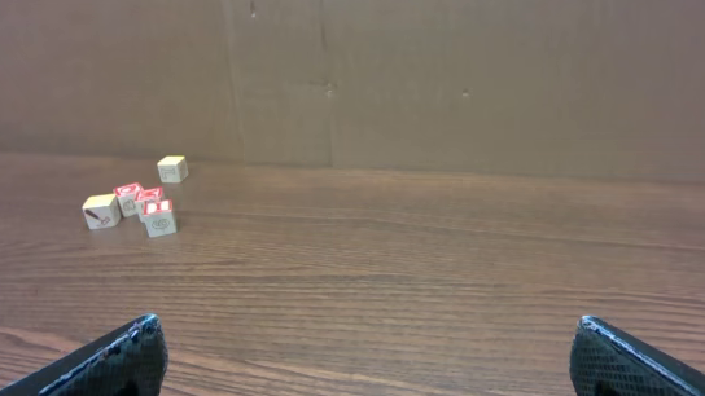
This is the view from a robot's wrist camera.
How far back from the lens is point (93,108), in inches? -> 27.9 inches.
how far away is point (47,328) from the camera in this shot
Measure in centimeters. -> 36.8 centimeters.
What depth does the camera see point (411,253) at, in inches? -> 17.5 inches.
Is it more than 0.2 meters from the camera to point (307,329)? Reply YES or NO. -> YES.
